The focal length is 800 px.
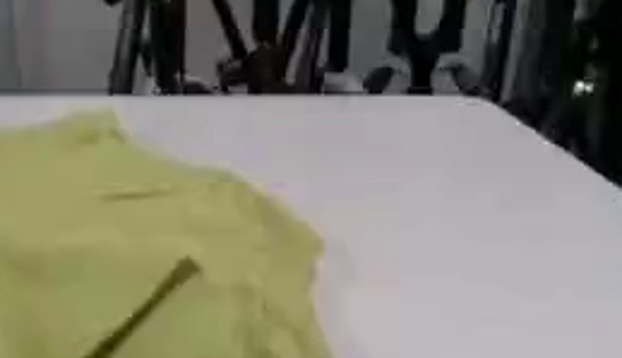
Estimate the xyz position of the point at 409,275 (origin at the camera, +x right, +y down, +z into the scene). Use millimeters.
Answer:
(44, 44, 362)

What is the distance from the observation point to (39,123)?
52.8 centimetres

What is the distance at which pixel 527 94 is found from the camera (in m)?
1.282

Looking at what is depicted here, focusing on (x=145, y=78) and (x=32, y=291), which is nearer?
(x=32, y=291)

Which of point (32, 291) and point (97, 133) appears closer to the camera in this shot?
point (32, 291)

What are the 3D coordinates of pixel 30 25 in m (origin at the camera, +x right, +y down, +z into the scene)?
(-0.520, -0.279, 1.483)

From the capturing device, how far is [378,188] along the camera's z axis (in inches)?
18.23

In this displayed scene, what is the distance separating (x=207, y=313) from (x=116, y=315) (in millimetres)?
31

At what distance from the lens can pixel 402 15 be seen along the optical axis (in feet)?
4.399

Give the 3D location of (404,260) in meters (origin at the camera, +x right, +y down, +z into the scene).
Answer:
(0.043, 0.039, 0.376)

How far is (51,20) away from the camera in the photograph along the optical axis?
1519 mm

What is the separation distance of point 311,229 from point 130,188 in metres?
0.107

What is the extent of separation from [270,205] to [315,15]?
2.820 feet

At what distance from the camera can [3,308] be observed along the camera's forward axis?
244mm

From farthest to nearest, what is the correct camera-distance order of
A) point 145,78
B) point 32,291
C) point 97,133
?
point 145,78, point 97,133, point 32,291

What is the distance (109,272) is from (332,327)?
0.094 meters

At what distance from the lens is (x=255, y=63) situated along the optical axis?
1.200m

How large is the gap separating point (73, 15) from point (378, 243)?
1.279 meters

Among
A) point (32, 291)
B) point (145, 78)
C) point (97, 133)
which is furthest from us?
point (145, 78)

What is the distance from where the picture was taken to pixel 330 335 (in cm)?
31.0

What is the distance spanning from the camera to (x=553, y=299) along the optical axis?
0.350 m

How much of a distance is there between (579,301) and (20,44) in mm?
1335
